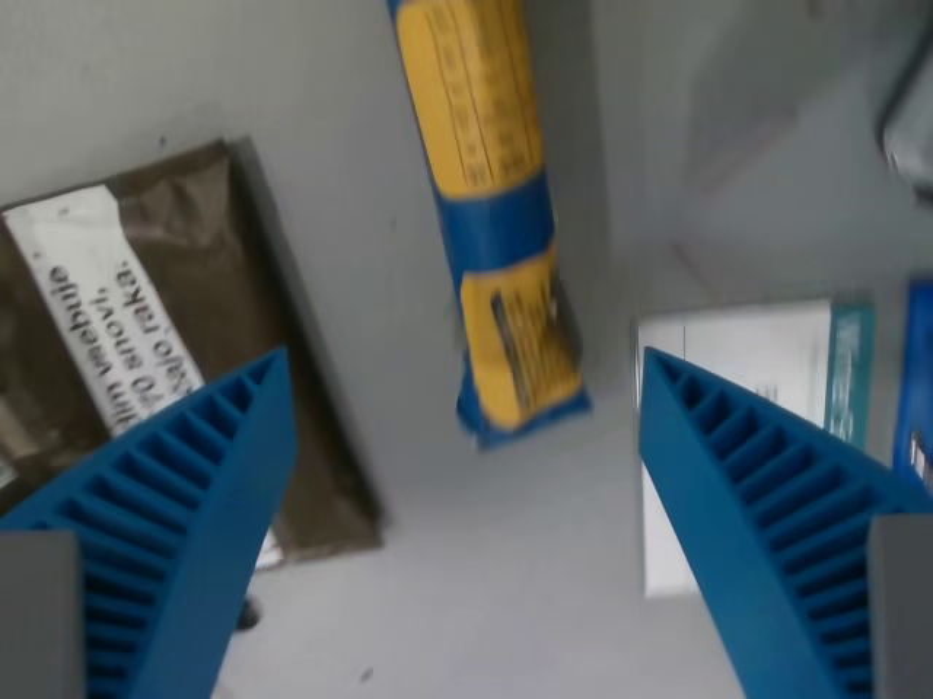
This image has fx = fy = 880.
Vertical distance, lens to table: 26.5 centimetres.
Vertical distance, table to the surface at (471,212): 3.2 centimetres.
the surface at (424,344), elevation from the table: 0.0 centimetres.
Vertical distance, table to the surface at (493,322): 3.2 centimetres.
